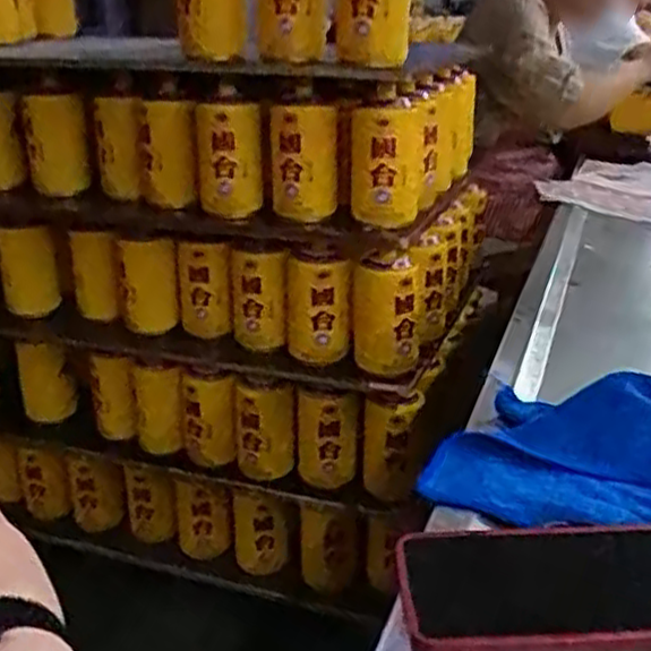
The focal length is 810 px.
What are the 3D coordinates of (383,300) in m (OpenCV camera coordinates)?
(0.075, -0.033, 1.055)

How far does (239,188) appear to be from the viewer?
105.0cm

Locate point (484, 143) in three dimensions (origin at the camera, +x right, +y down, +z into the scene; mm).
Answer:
(329, -379, 1666)

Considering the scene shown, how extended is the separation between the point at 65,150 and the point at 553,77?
812 millimetres

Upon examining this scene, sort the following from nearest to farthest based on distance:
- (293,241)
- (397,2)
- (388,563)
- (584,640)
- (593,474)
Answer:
(584,640) → (593,474) → (397,2) → (293,241) → (388,563)

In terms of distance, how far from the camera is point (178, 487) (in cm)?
131.7

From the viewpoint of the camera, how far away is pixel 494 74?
5.093 ft

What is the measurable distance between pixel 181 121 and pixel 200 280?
0.776ft

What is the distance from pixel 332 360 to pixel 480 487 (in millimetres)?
596

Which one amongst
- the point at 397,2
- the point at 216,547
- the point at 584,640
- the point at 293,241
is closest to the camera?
the point at 584,640

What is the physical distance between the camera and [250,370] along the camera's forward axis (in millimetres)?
1144

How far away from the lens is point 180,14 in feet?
3.242

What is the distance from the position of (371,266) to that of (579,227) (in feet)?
1.105

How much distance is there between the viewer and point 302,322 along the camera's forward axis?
3.622 ft

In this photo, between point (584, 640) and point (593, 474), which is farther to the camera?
point (593, 474)

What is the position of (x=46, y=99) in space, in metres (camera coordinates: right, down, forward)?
(-0.401, -0.326, 1.156)

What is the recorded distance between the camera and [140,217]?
1.170 meters

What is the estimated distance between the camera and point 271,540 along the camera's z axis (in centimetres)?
128.4

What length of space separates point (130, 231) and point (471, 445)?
0.770 meters

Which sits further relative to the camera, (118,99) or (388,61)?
(118,99)

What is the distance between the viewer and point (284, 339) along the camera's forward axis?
112.7 cm

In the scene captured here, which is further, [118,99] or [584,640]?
[118,99]

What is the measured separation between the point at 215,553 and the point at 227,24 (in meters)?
0.831
